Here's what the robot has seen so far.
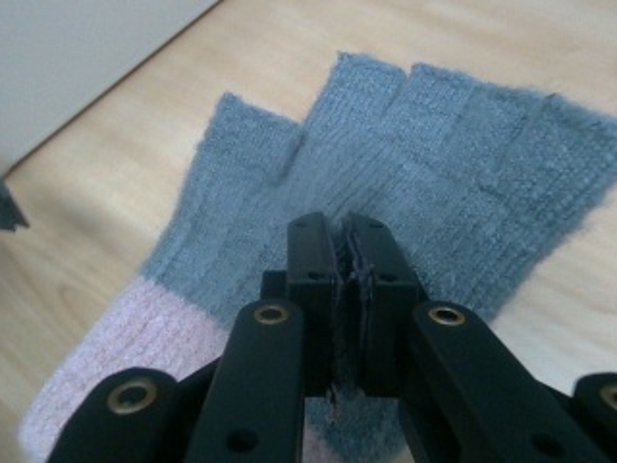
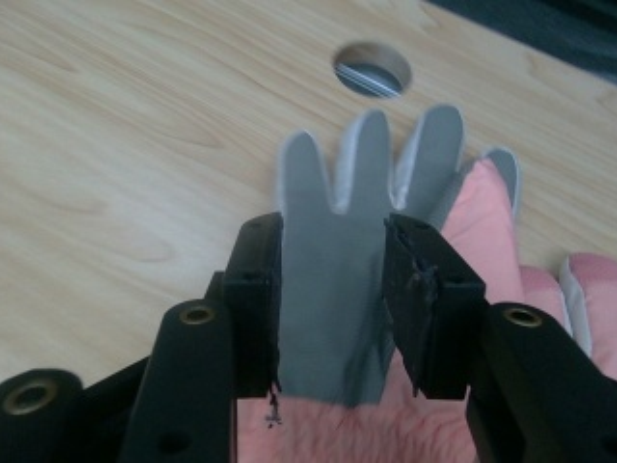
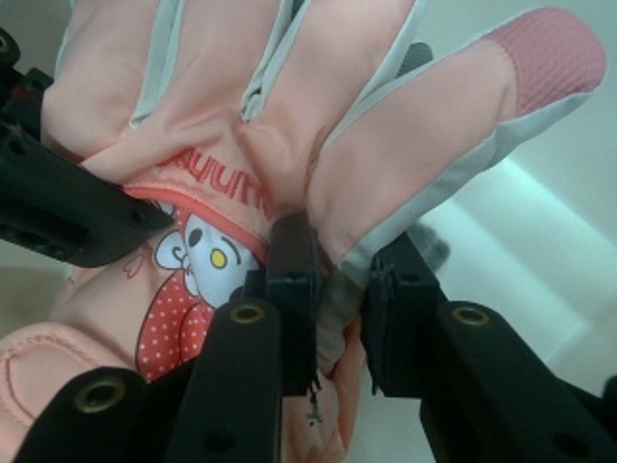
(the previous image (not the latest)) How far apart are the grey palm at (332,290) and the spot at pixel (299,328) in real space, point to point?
Roughly 1.9 centimeters.
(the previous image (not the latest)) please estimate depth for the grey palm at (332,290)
Roughly 15.5 centimeters.
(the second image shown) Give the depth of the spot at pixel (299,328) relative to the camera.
Roughly 14.9 centimeters.
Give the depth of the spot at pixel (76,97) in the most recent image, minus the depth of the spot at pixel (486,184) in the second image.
-8.1 centimeters.
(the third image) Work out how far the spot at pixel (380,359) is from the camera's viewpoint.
Roughly 8.1 centimeters.
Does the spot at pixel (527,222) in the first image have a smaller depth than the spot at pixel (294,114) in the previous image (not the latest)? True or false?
True.
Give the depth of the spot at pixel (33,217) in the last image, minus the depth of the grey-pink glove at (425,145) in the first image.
-5.5 centimeters.
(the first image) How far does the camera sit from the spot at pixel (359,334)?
Roughly 8.3 centimeters.
